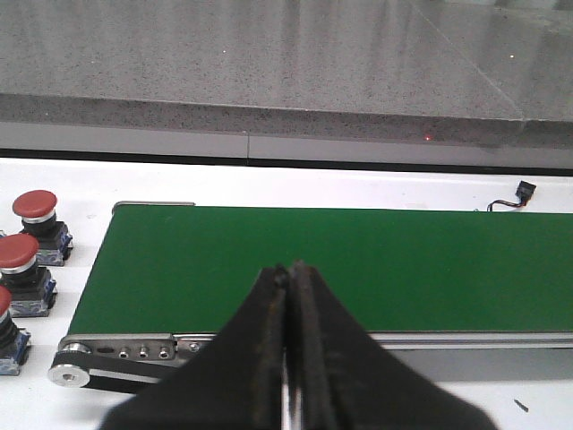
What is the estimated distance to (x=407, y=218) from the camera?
45.3cm

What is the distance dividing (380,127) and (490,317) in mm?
307

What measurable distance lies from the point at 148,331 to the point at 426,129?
1.460ft

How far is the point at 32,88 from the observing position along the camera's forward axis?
0.56 metres

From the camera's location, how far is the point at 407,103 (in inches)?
24.17

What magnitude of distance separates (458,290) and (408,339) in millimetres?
70

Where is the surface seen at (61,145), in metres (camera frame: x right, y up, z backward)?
(-0.307, 0.067, -0.601)

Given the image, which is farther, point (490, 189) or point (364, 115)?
point (490, 189)

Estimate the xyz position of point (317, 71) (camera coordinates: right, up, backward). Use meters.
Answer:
(0.046, 0.192, -0.681)

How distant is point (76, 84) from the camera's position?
572 mm

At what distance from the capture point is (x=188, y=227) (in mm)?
419

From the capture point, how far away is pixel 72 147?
60.4 centimetres

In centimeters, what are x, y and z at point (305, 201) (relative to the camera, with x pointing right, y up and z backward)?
(2.4, -0.8, -57.6)

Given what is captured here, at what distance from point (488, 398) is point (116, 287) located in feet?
1.07

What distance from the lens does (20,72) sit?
0.59 m

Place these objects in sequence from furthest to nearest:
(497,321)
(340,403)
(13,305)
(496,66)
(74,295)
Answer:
(496,66) > (74,295) > (13,305) > (497,321) > (340,403)

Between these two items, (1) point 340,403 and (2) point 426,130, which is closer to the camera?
(1) point 340,403

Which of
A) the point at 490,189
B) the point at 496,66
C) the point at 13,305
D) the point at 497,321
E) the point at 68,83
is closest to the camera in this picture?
the point at 497,321

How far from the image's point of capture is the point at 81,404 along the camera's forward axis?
34.8 cm

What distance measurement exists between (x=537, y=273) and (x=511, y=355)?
81 millimetres

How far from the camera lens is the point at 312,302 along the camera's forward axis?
0.10m

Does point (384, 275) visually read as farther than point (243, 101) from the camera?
No

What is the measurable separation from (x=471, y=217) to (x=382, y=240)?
11.0 centimetres
